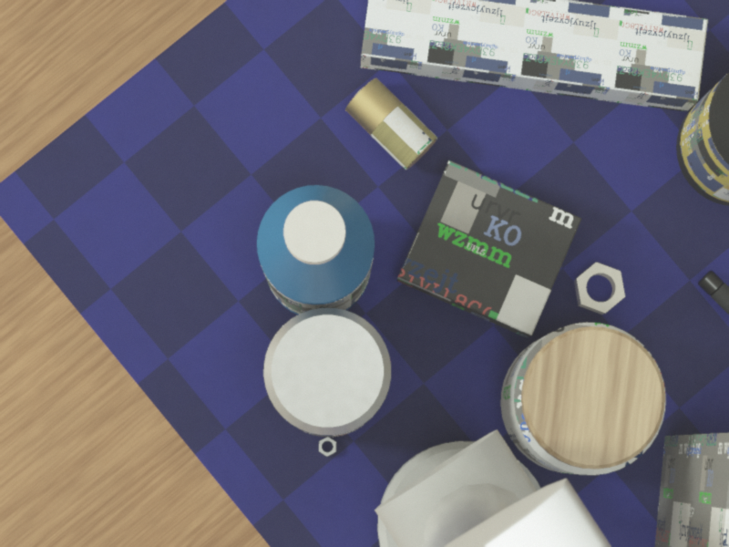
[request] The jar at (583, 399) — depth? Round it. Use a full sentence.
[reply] Looking through the camera, the jar at (583, 399) is about 41 in away.
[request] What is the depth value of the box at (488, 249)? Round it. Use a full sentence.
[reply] Measured from the camera, the box at (488, 249) is 45 in away.
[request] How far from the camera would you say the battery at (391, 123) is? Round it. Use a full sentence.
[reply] The camera is separated from the battery at (391, 123) by 45 in.
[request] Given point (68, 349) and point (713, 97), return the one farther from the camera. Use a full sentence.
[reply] Ranking point (68, 349) and point (713, 97) by depth, the farther comes out as point (68, 349).
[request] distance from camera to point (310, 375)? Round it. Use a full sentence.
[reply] Point (310, 375) sits 41 in from the camera.
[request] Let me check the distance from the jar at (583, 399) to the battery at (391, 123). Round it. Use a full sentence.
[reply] Between the jar at (583, 399) and the battery at (391, 123), the distance is 8 in.
